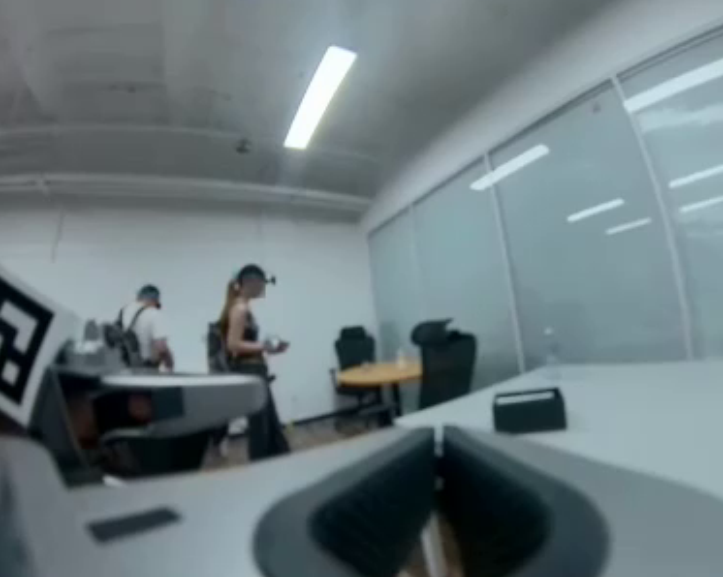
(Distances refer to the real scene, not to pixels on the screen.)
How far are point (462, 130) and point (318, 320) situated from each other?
276.2cm

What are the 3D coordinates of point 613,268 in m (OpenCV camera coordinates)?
(1.367, -0.117, 1.224)

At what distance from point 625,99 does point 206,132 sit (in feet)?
11.303

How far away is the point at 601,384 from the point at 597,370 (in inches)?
9.23

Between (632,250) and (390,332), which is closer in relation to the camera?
(632,250)

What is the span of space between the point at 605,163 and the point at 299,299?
11.410 ft

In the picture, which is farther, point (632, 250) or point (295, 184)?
point (295, 184)

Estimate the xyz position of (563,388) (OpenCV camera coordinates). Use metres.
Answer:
(0.765, 0.401, 0.925)

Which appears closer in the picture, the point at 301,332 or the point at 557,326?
the point at 557,326

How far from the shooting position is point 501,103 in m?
1.920

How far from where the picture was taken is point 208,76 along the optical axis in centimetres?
243.2

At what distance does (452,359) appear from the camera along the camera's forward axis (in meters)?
1.449

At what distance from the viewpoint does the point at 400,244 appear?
10.874 feet

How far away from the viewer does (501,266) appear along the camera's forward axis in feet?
6.510

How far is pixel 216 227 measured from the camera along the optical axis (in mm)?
3641

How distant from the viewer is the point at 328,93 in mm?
2077

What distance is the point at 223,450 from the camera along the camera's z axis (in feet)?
8.781
